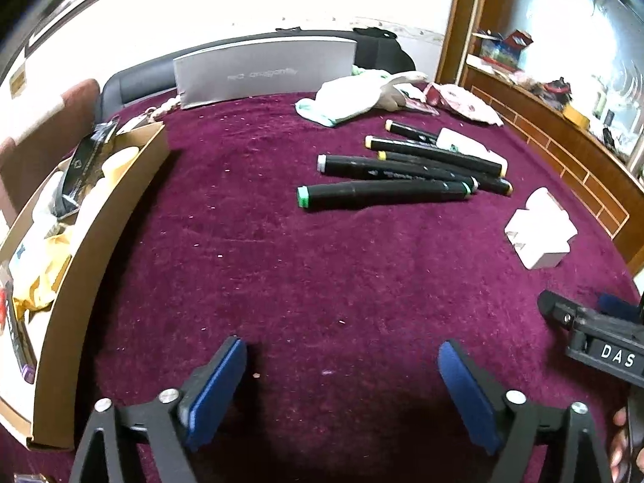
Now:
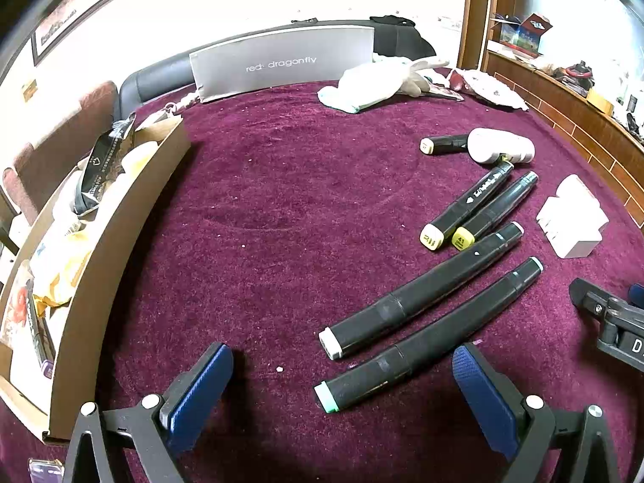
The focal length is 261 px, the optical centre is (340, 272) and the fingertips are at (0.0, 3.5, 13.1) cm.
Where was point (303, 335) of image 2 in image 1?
[278, 342]
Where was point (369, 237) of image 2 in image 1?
[340, 250]
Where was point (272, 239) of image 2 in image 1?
[249, 250]
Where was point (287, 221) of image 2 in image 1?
[263, 232]
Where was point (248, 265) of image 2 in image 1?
[225, 274]
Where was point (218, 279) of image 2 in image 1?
[197, 287]
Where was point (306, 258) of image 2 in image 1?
[281, 269]
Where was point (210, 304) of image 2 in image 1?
[189, 312]
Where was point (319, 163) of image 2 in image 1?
[295, 176]
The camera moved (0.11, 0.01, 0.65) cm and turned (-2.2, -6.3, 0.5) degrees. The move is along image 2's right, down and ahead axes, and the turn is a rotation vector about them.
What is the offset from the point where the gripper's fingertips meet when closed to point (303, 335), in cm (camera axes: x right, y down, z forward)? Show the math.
In image 1: (278, 342)
Lens distortion: small
Without the rotation = (278, 342) rotated by (2.2, 6.3, -0.5) degrees = (309, 331)
Shift in x = 309 - 303 = 6 px, too small to triangulate
Depth by eye ≈ 11.6 cm
Right of the camera = (x - centre x) × depth / focal length = (303 - 340) × 11.6 / 261 = -1.6 cm
Down from the camera = (y - centre y) × depth / focal length = (335 - 272) × 11.6 / 261 = 2.8 cm
From the fingertips = (right, down, depth) - fingertips = (-1.6, 2.8, 11.6) - (0.0, 3.5, 13.1) = (-1.6, -0.7, -1.5) cm
Between the fingers? yes
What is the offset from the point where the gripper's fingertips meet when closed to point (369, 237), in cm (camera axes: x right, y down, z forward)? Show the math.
In image 1: (340, 250)
Lens distortion: small
Without the rotation = (340, 250) rotated by (2.2, 6.3, -0.5) degrees = (369, 240)
Shift in y = 240 - 237 = 3 px, too small to triangulate
Depth by eye ≈ 14.9 cm
Right of the camera = (x - centre x) × depth / focal length = (369 - 340) × 14.9 / 261 = 1.7 cm
Down from the camera = (y - centre y) × depth / focal length = (237 - 272) × 14.9 / 261 = -2.0 cm
From the fingertips = (right, down, depth) - fingertips = (1.7, -2.0, 14.9) - (0.0, 3.5, 13.1) = (1.7, -5.5, 1.8) cm
Between the fingers? no
